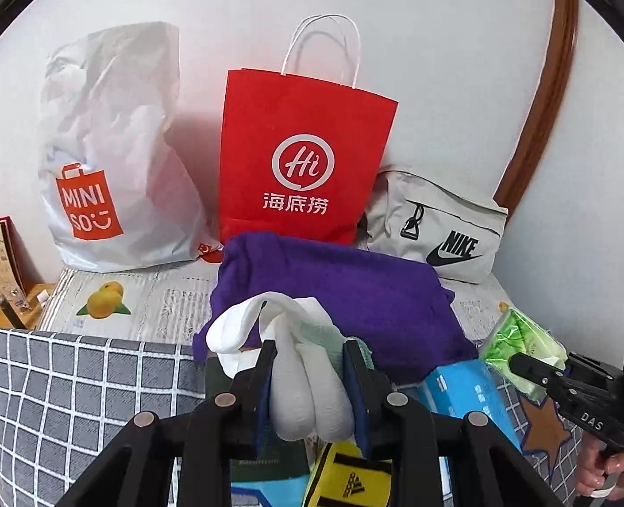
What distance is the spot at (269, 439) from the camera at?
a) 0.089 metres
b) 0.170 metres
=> b
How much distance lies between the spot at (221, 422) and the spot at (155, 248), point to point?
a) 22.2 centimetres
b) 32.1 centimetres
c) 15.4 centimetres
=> b
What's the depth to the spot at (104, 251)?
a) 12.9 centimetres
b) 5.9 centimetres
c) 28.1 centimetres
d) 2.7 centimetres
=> c
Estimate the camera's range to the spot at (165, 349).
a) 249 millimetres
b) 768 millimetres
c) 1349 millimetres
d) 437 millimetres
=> a
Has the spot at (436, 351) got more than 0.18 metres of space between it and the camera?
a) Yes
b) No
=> a
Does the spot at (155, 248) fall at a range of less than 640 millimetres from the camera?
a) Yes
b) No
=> a
